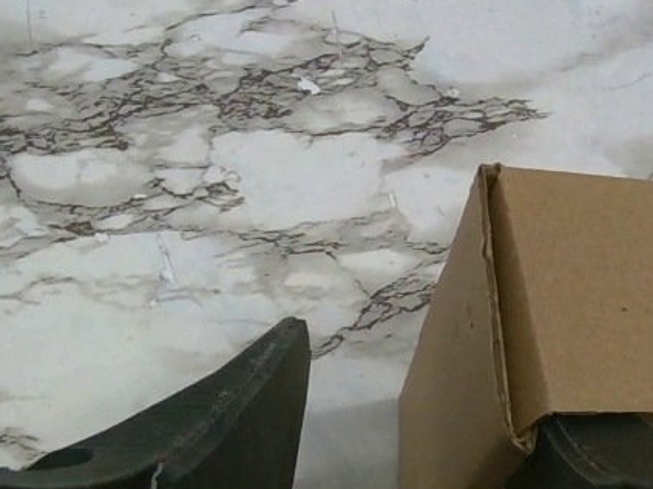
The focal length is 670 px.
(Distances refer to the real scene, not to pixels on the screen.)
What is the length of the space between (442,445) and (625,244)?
0.052 m

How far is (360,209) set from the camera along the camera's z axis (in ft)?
0.726

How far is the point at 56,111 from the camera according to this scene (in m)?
0.233

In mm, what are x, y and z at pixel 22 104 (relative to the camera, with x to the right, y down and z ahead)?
(-97, -45, 233)

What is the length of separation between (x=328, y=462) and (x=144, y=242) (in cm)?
8.5

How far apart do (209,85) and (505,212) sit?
0.531 feet

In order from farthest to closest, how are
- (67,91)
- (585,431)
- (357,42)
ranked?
(357,42) > (67,91) > (585,431)

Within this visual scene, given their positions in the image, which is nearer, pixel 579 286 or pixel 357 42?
pixel 579 286

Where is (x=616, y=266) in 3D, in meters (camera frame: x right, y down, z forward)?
(0.046, 0.003, 0.100)

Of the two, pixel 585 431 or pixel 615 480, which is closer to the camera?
pixel 615 480

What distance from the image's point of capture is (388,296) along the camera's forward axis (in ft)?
0.670

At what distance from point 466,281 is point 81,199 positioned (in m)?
0.140

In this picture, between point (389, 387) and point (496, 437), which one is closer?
point (496, 437)

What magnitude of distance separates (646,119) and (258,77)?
0.507ft

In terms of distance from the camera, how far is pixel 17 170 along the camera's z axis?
0.718 feet

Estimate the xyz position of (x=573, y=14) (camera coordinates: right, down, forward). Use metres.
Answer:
(0.112, -0.105, 0.290)

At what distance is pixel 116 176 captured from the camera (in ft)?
0.724

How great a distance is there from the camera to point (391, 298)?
20.4 centimetres

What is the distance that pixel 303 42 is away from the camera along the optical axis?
0.860 ft

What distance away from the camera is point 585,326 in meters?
0.092

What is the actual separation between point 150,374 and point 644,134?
0.661 ft

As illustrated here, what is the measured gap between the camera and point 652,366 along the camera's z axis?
88 mm

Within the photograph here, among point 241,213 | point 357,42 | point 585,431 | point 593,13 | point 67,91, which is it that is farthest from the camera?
point 593,13
